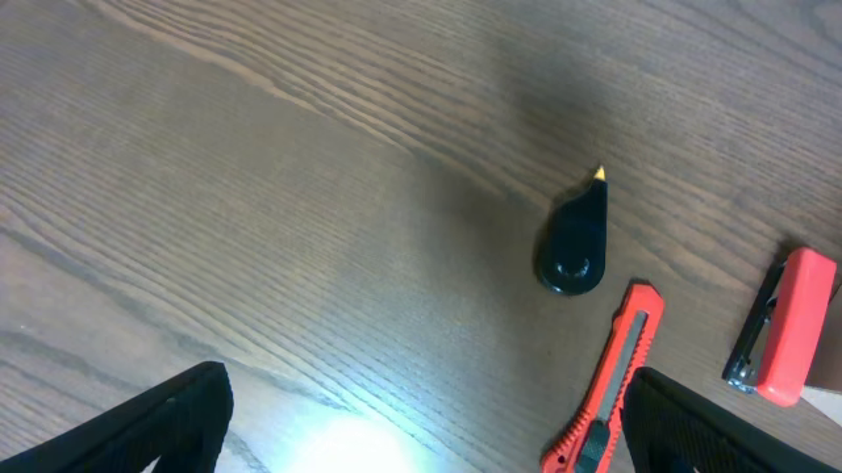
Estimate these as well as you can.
The orange box cutter seen at (583, 451): still ahead of the fingertips after they advance 5 centimeters in the direction they face? Return a boolean. true
Horizontal and vertical move so the jaws point at the orange box cutter seen at (583, 451) in cm? 10.3 right, then 17.2 down
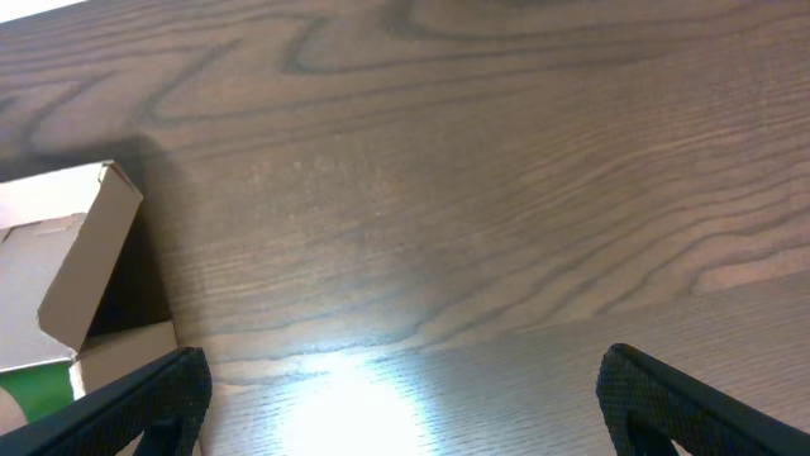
The box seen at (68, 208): still ahead of the fingertips after they advance 10 centimeters in the direction they face? Return a boolean. true
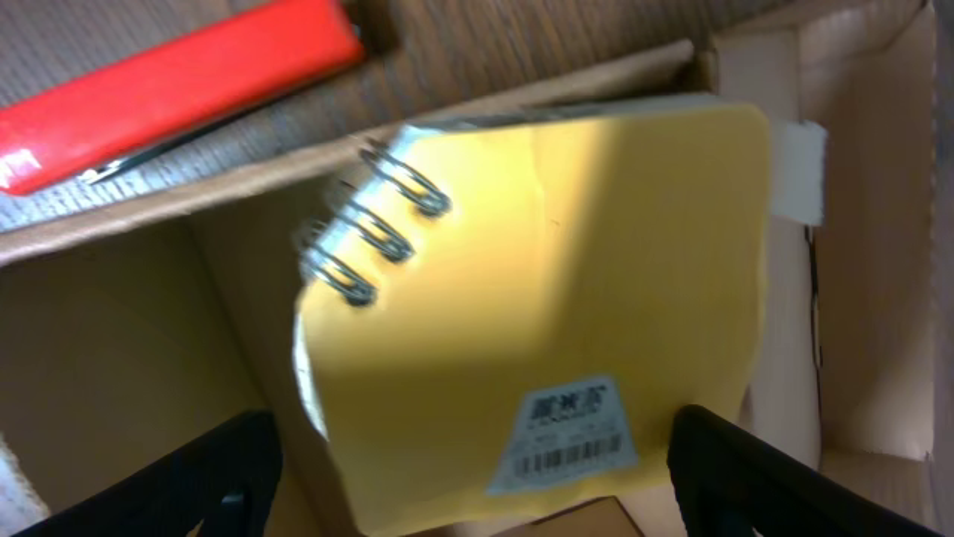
The orange box cutter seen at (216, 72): still ahead of the fingertips after they advance 12 centimeters in the direction they face? Return a boolean. false
